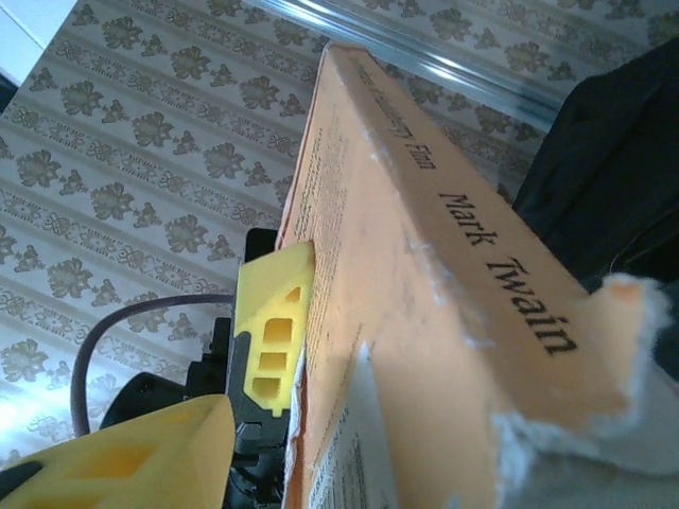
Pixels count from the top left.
**Side of the black fabric at pixel column 597, row 196 with respect to the end effector: left or right?**
Right

**How far in the gripper's pointing direction does the black fabric at pixel column 597, row 196 lie beyond the fingertips (cm)?**
27.7 cm

